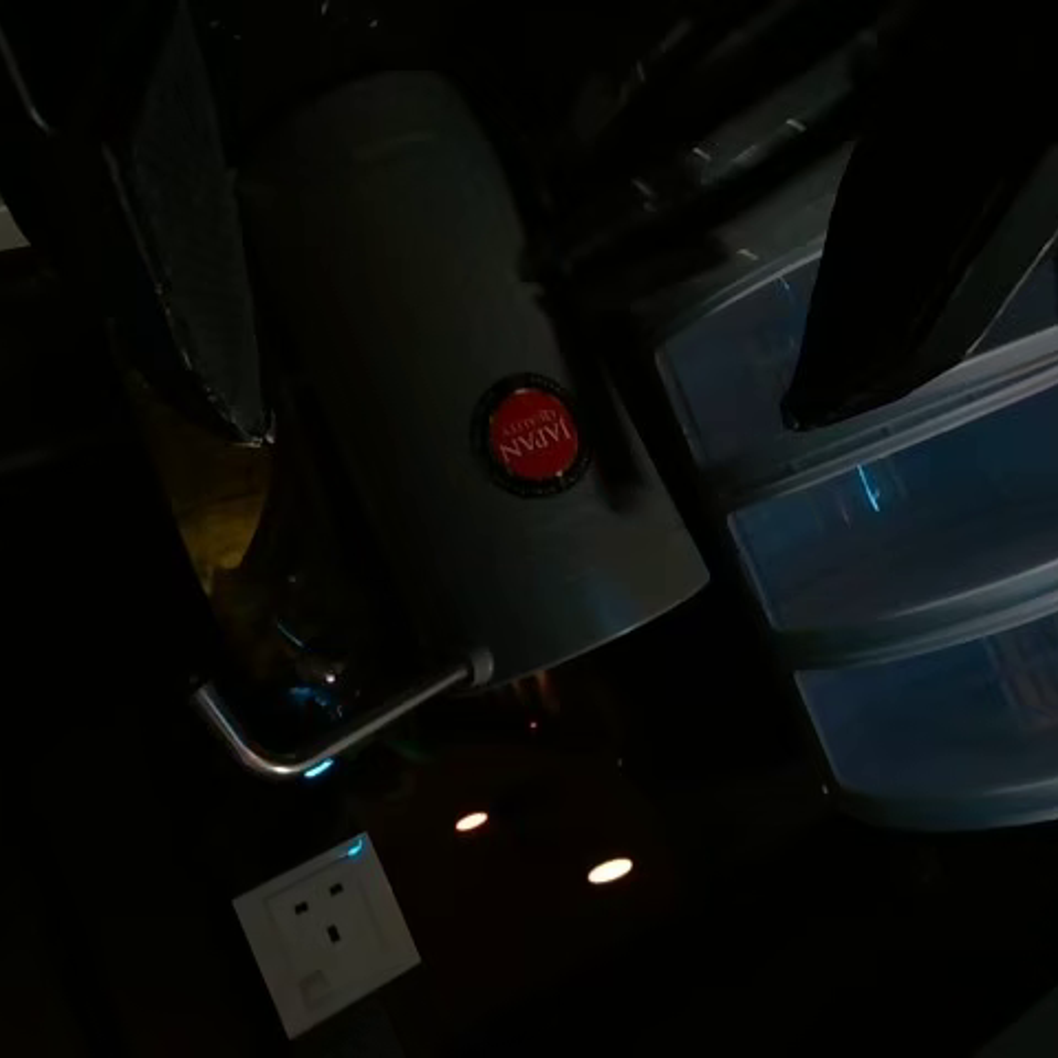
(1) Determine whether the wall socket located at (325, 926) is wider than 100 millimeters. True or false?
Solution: false
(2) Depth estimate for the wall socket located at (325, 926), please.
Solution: approximately 19.2 inches
